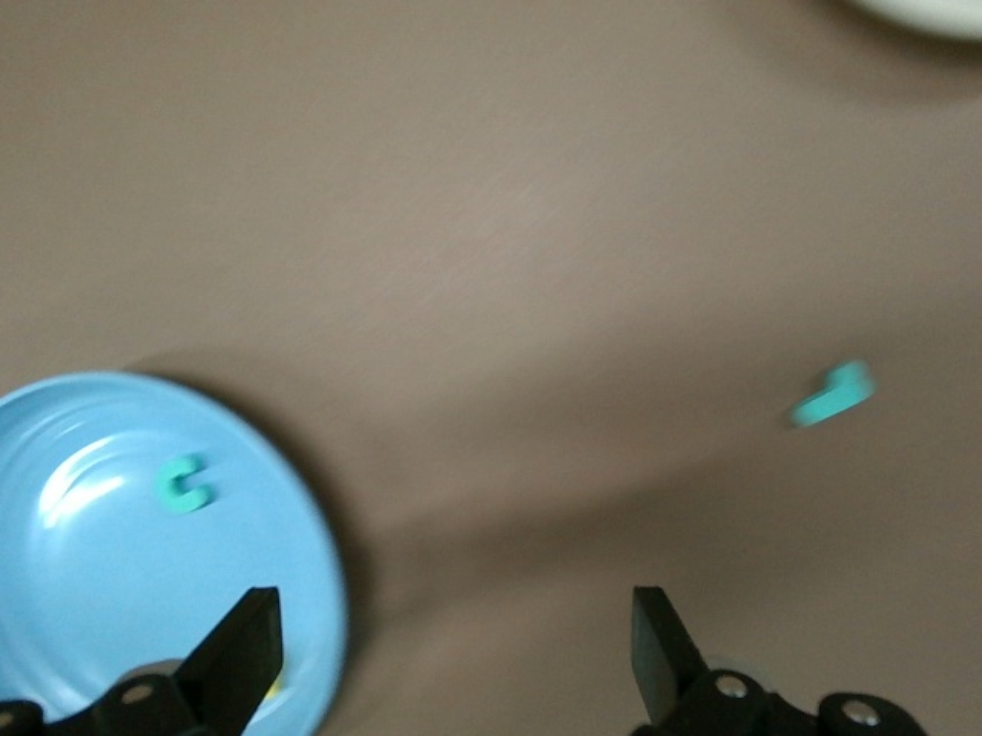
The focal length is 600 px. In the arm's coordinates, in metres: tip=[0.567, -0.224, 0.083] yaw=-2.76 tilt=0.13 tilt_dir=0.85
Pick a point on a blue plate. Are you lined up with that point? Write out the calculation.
Blue plate: pixel (117, 581)
Spot straight below the gripper: (496, 488)
Offset right in the image: about -0.176 m
Offset up in the image: about -0.045 m
Image right, in the arm's axes = (cos(yaw), sin(yaw)) = (cos(-2.76), sin(-2.76)) = (-0.928, -0.372)
Image up, in the arm's axes = (-sin(yaw), cos(yaw)) = (0.372, -0.928)
Move = offset right * image right + offset up * image up = -0.176 * (-0.928, -0.372) + (-0.045) * (0.372, -0.928) = (0.147, 0.107) m
Target = tip + move = (0.567, -0.224) + (0.147, 0.107) = (0.714, -0.117) m
Length of the move = sqrt(0.147^2 + 0.107^2) = 0.182 m
Lined up (within 0.02 m)? 0.182 >= 0.02, so no
